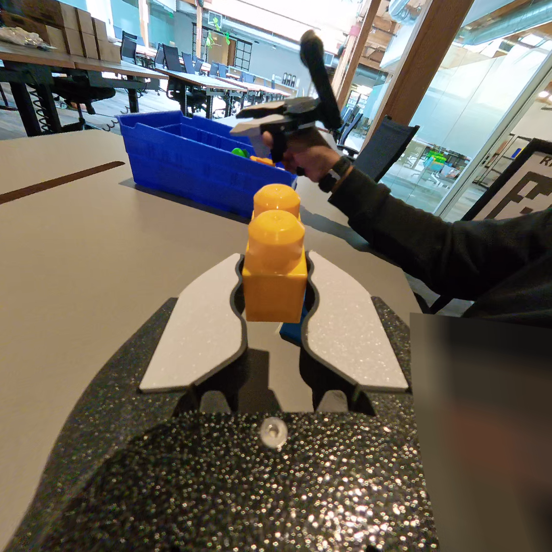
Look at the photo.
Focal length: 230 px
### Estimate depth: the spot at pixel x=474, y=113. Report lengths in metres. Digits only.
2.688

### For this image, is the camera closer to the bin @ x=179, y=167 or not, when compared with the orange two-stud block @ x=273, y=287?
No.

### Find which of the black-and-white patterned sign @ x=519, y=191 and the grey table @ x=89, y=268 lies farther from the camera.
black-and-white patterned sign

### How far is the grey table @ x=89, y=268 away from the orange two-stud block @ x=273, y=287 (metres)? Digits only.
0.241

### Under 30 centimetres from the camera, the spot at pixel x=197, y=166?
No.

